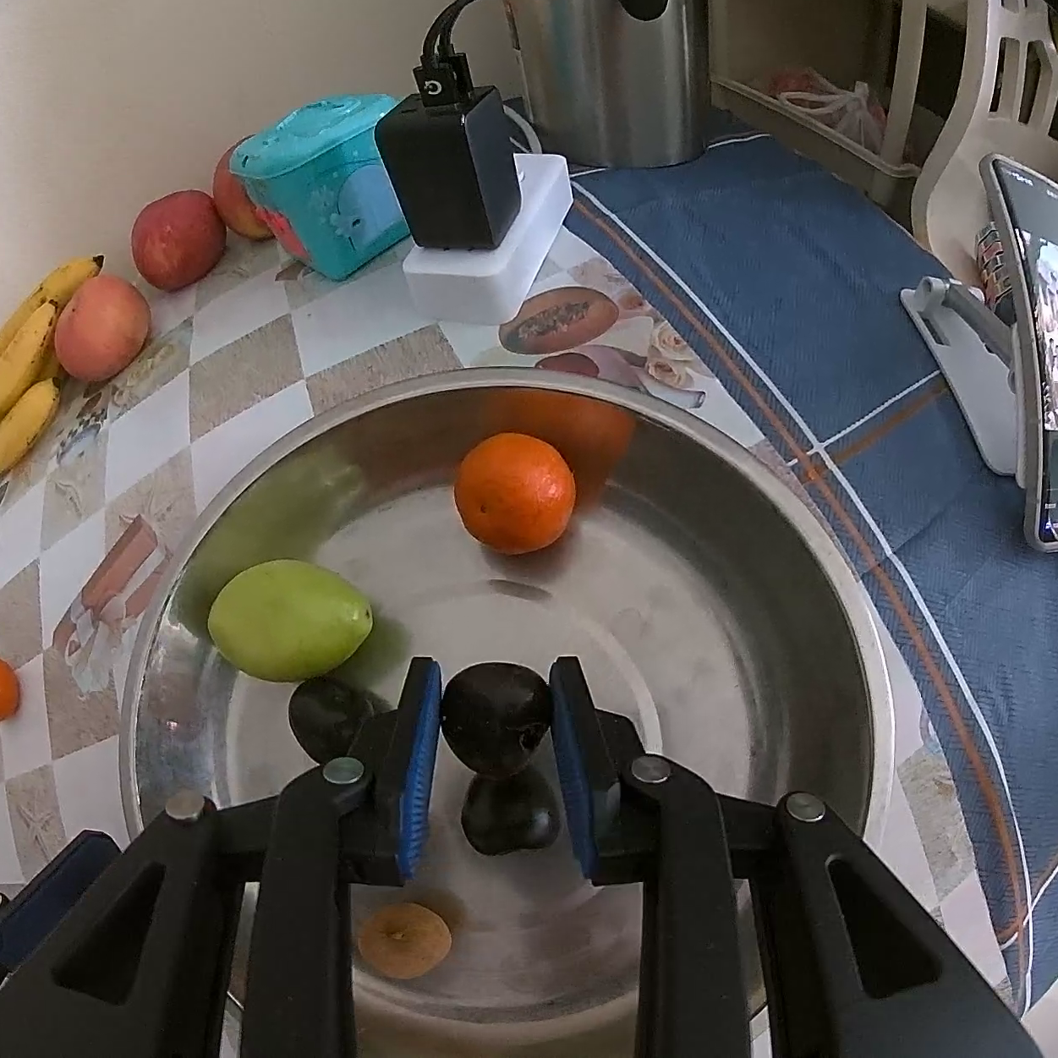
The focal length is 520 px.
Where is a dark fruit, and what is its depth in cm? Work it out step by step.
Position in the image: (494, 704)
Edge pixels: (446, 687), (539, 743)
Apparent span = sqrt((539 - 446)**2 + (743 - 687)**2) = 109 px
Physical span ~ 2.5 cm
Distance = focal length * physical span / apparent span = 520 * 2.5 / 109 = 11.9 cm
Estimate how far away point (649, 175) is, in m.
0.25
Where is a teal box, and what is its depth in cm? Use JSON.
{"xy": [315, 178], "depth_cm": 18.9}
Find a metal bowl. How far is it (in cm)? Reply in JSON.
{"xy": [710, 613], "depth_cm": 14.8}
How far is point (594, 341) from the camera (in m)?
0.20
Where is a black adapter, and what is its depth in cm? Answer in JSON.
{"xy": [447, 155], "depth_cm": 14.8}
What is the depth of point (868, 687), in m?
0.10
